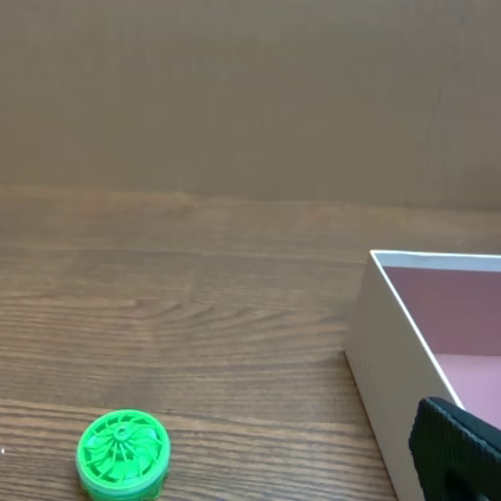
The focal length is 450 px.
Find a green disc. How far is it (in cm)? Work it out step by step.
Position in the image: (124, 451)
Opposite edges: (77, 455), (169, 455)
Size in pixels = 169 - 77 = 92 px
True size ~ 4.9 cm
Depth = focal length * true size / size in pixels = 450 * 4.9 / 92 = 24.0 cm
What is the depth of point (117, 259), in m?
0.461
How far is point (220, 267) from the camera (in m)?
0.451
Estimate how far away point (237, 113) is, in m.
0.553
